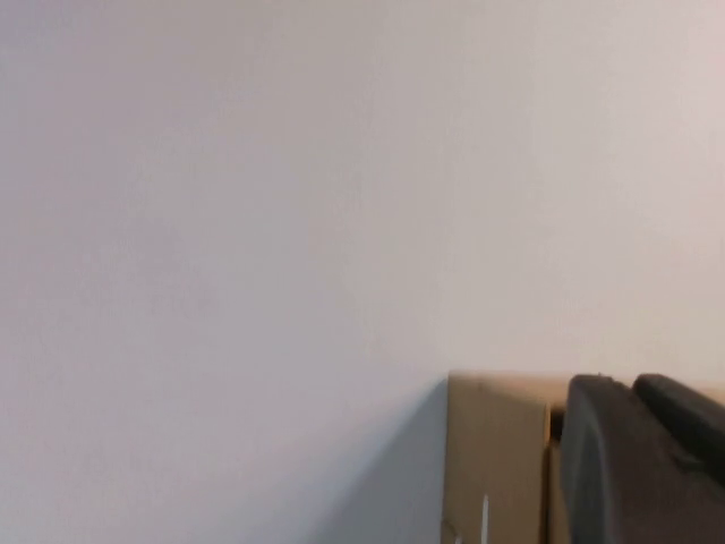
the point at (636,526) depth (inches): 2.9
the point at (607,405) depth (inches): 4.0
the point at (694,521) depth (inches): 2.9
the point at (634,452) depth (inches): 3.5
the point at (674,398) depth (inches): 4.2
